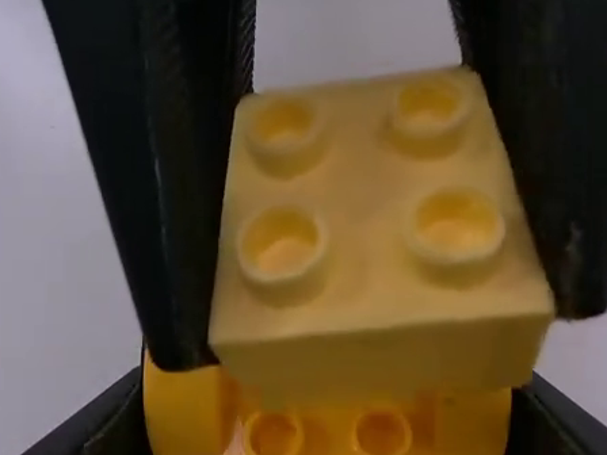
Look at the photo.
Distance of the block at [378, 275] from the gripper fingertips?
Approximately 4.8 centimetres.
